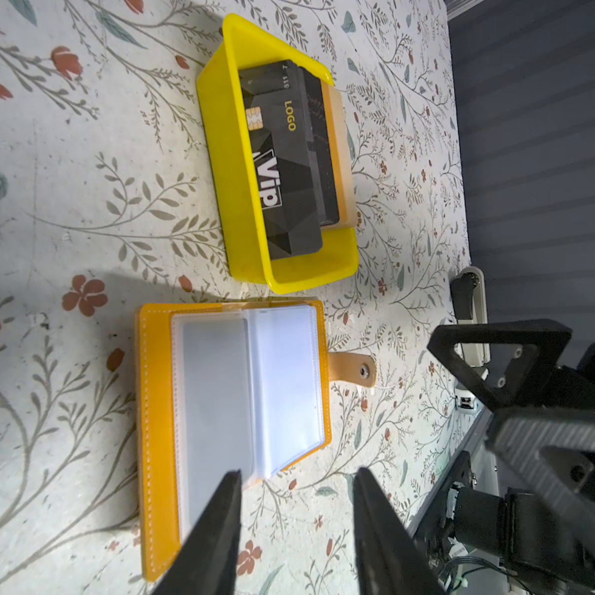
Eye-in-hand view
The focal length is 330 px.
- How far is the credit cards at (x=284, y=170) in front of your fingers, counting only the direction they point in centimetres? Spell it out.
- fourteen centimetres
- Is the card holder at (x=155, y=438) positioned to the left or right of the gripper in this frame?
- left
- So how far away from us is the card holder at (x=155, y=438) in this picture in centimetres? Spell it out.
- fourteen centimetres
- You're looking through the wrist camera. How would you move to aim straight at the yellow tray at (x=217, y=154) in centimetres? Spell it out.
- left: four centimetres and up: seven centimetres
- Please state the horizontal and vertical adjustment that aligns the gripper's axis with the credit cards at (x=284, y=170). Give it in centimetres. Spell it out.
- left: zero centimetres and up: six centimetres
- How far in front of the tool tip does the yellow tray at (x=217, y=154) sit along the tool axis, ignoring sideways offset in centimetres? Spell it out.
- fourteen centimetres
